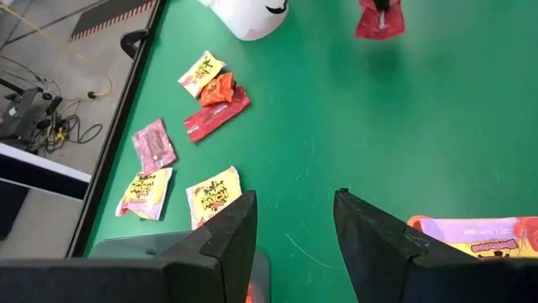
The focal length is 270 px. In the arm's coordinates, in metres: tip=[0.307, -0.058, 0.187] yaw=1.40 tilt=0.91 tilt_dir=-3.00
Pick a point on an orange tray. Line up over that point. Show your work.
Orange tray: at (471, 236)
Going straight down, the gripper lands at: (355, 261)
Error right in the picture ≈ 0.088 m
Error up in the picture ≈ 0.004 m
Picture right, in the arm's axes = (cos(yaw), sin(yaw)) = (cos(1.40), sin(1.40)) = (0.170, 0.985)
Picture up, in the arm's axes = (-sin(yaw), cos(yaw)) = (-0.985, 0.170)
Move = error right × picture right + error up × picture up = 0.088 × (0.170, 0.985) + 0.004 × (-0.985, 0.170) = (0.011, 0.087) m
New position = tip + move = (0.307, -0.058) + (0.011, 0.087) = (0.318, 0.029) m
Length of the move = √(0.011² + 0.087²) = 0.088 m
Lined up before moving (within 0.02 m)? 0.088 ≥ 0.02, so no
